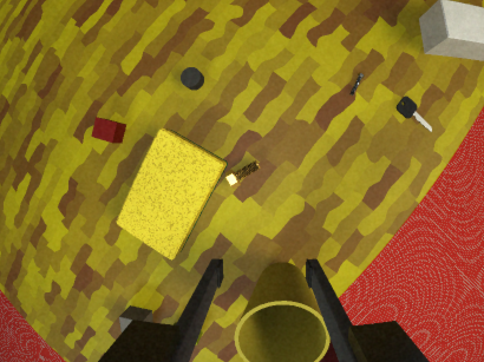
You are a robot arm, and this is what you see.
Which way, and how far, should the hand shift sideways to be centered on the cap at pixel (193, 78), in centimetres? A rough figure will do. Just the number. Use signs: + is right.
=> -7
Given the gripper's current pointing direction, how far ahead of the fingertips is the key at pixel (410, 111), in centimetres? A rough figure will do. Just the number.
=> 12
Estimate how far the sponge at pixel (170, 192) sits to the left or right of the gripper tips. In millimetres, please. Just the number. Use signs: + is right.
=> -88
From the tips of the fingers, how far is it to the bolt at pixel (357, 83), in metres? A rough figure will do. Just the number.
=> 0.21
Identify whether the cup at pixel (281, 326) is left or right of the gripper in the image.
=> right
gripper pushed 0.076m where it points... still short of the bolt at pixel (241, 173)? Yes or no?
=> yes
